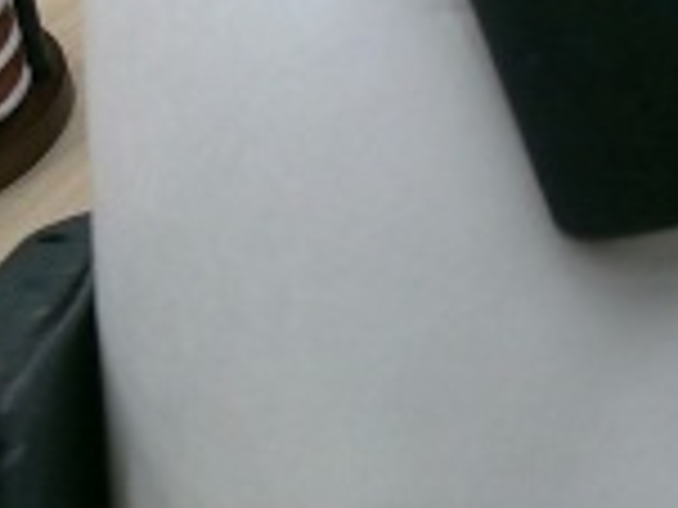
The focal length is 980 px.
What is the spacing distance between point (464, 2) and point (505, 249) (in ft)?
0.05

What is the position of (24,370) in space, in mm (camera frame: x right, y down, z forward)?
(-22, 8, 71)

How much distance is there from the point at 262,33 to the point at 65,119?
255 millimetres

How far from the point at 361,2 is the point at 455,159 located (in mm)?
11

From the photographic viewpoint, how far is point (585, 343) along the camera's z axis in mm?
64

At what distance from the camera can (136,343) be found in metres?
0.07

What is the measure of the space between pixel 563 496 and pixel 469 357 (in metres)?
0.01

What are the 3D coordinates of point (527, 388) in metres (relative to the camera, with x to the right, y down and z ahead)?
(0.012, 0.009, 0.064)

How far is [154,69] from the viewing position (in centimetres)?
6.7

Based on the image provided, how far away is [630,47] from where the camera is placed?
0.05 metres

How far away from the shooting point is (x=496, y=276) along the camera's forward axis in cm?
6.3

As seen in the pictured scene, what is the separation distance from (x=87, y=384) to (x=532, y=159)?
43 mm

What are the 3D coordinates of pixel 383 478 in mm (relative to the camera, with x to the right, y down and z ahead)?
(3, 15, 66)

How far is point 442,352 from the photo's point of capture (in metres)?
0.06

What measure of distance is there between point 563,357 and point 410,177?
16 millimetres

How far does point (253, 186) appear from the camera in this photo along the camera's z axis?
0.212 ft

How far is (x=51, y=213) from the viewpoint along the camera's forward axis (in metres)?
0.28

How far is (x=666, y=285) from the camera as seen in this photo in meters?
0.06
